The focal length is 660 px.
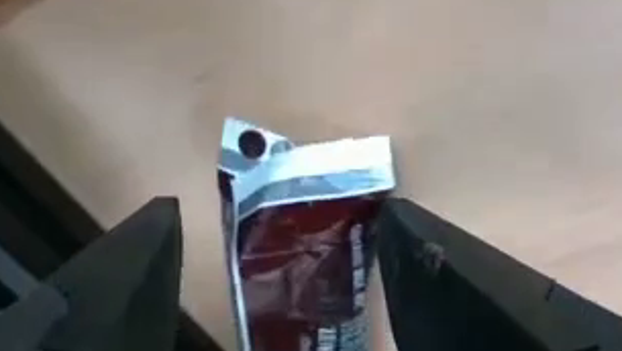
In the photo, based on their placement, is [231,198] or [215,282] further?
[215,282]

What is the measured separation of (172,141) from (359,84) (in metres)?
0.034

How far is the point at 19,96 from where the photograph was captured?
0.109 m

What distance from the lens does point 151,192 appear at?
0.402 feet

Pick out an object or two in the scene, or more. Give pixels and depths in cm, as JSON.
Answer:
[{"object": "dark brown mini bar", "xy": [308, 284], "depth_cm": 12.2}]

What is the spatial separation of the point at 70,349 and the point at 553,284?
0.177 ft

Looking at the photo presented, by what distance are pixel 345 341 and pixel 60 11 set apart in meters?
0.080

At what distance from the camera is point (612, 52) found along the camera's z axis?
99 mm

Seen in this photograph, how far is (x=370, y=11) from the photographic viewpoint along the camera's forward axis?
96 millimetres

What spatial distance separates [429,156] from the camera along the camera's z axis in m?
0.114

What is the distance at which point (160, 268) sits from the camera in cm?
8.3

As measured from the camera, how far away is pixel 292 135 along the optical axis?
112 millimetres

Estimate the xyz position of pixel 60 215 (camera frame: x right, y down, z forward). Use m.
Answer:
(-0.047, 0.008, 0.120)

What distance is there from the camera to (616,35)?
0.318 ft

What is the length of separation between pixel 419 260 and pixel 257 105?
0.036 meters

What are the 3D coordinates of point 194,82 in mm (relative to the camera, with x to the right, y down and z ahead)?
(-19, -15, 106)

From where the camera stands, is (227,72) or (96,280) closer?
(96,280)

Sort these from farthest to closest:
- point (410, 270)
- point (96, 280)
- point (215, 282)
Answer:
point (215, 282), point (410, 270), point (96, 280)
